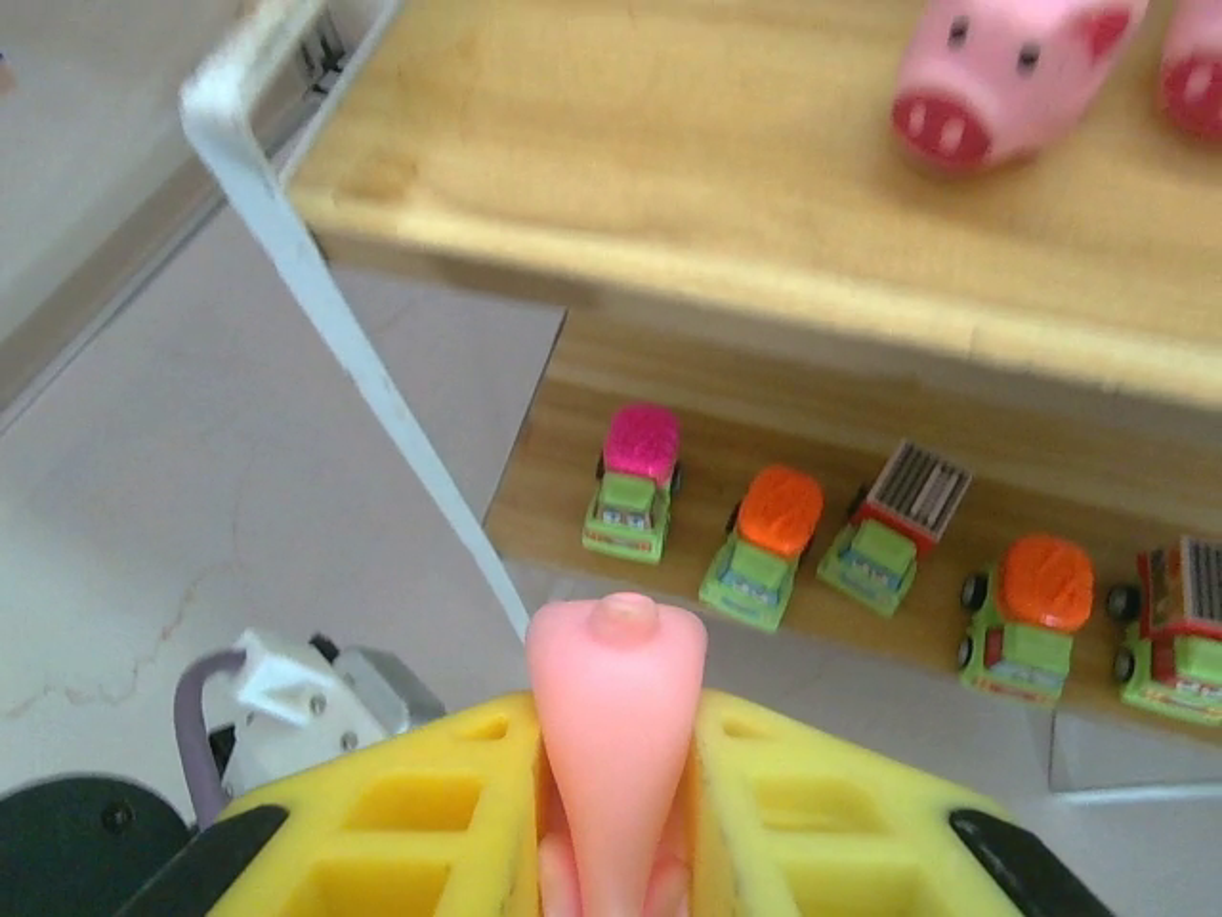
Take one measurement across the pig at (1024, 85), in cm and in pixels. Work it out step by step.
Actual span ≈ 3.1 cm
Opposite edges: (896, 85), (1100, 85)
Span in pixels = 1100 − 896 = 204 px
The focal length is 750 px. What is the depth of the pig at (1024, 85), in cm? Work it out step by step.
Depth = focal length × actual span / span in pixels = 750 × 3.1 / 204 = 11.4 cm
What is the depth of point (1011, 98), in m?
0.115
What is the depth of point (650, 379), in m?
0.317
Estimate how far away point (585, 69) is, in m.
0.146
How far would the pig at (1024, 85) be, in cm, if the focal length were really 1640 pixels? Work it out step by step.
Depth = focal length × actual span / span in pixels = 1640 × 3.1 / 204 = 24.9 cm
